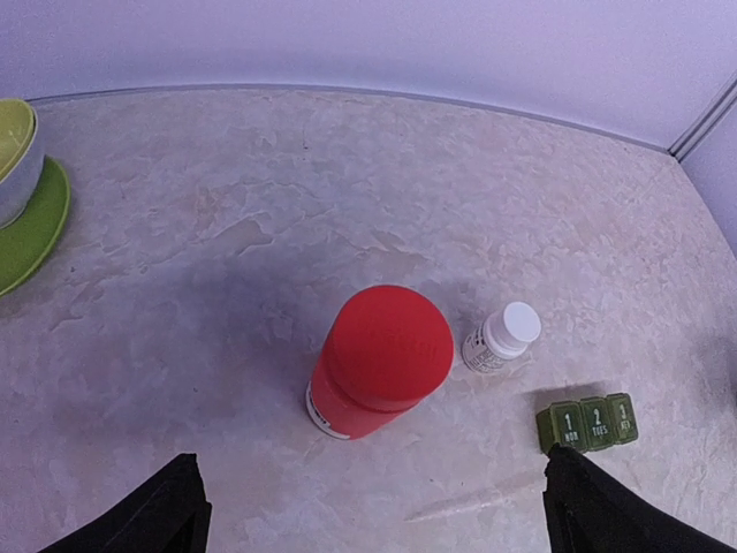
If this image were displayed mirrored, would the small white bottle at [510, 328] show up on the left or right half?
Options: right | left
left

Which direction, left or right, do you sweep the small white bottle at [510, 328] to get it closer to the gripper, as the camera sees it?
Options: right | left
left

